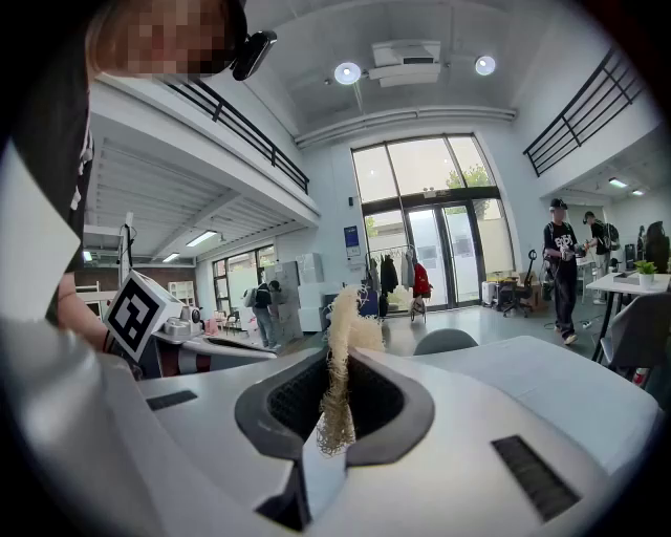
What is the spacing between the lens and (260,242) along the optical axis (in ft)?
13.710

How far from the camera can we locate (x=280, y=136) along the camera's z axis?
2.832 meters

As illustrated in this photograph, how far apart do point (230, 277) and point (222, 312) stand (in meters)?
1.128

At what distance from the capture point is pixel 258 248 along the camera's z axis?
425.5 cm

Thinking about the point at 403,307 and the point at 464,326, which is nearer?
the point at 464,326

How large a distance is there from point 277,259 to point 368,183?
3028 millimetres

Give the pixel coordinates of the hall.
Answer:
(558, 262)

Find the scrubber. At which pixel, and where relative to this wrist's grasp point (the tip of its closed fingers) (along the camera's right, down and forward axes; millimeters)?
(339, 361), offset (7, 4, -16)

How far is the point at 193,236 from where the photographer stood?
9.749 ft

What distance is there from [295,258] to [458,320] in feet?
12.368

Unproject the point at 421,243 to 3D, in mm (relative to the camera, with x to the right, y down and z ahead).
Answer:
(1918, -597, 3382)

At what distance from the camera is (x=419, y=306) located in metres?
2.870

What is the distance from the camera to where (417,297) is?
292.2 cm

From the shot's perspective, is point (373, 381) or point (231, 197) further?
point (231, 197)

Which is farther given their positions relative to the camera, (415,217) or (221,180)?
(415,217)

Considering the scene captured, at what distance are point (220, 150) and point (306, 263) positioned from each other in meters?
2.584

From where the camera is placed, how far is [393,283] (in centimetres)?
314.5

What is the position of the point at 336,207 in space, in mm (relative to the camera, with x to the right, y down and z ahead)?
(-72, -1490, 3606)

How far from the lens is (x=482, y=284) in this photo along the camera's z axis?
106.30 inches
